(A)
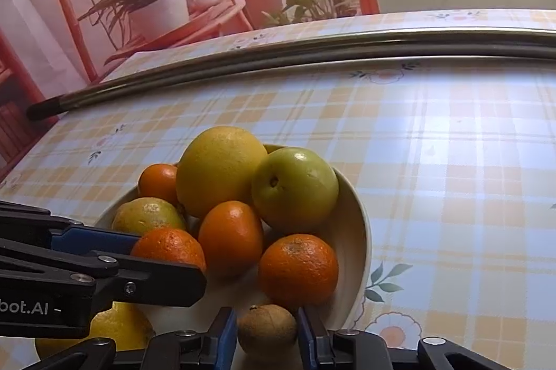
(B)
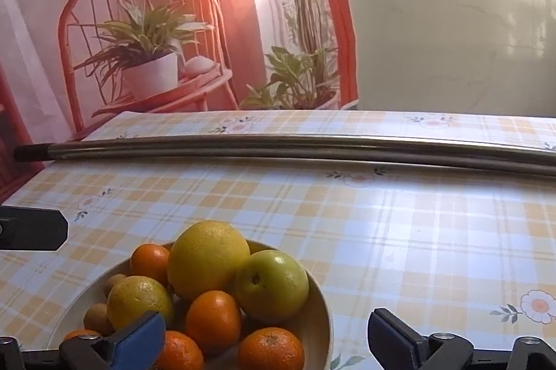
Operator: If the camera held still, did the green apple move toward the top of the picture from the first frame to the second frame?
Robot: No
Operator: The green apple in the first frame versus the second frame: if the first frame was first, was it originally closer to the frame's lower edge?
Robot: No
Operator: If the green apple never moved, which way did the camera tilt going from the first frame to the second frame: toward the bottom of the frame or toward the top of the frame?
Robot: Toward the top of the frame
